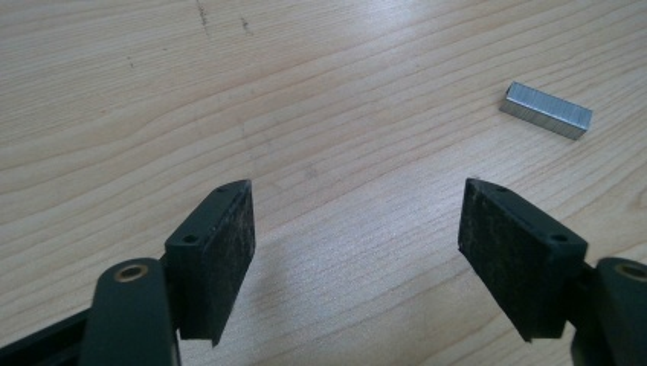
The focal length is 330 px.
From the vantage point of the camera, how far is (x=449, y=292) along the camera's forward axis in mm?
120

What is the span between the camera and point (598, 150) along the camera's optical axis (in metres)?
0.146

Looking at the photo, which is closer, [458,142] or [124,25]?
[458,142]

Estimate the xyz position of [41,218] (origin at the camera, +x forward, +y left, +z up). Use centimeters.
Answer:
(13.3, 11.4, -1.4)

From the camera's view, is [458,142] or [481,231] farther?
[458,142]

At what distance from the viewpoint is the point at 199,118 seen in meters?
0.155

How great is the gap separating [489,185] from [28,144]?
0.623 feet

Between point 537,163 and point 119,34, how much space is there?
0.222m

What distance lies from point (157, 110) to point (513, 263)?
0.515ft

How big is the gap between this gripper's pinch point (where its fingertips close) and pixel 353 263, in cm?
2.5

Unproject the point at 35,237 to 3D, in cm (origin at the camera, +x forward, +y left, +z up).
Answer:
(13.0, 11.4, -2.1)

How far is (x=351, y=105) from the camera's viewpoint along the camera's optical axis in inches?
6.22

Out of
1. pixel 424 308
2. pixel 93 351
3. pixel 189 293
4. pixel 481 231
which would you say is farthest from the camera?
pixel 424 308

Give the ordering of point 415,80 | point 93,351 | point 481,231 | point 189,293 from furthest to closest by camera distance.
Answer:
point 415,80 → point 481,231 → point 189,293 → point 93,351

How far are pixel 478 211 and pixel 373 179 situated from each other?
57mm

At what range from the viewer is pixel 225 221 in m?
0.076

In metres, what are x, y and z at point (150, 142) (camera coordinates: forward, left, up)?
(0.149, 0.079, 0.018)

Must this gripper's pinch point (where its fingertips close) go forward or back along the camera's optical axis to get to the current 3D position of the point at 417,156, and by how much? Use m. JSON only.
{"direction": "forward", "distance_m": 0.032}

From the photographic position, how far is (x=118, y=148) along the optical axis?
148 mm

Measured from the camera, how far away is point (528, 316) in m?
0.070

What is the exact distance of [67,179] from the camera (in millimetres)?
141

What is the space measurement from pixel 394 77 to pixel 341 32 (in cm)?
4.2

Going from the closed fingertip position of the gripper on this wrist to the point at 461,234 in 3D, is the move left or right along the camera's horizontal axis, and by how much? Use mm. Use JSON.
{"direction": "right", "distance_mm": 35}

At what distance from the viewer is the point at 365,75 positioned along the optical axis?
0.547ft

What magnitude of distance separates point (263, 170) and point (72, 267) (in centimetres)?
8.1

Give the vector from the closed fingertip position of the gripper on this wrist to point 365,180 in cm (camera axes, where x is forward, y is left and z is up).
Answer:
(2.7, -0.8, 0.9)

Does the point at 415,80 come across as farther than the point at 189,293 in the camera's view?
Yes
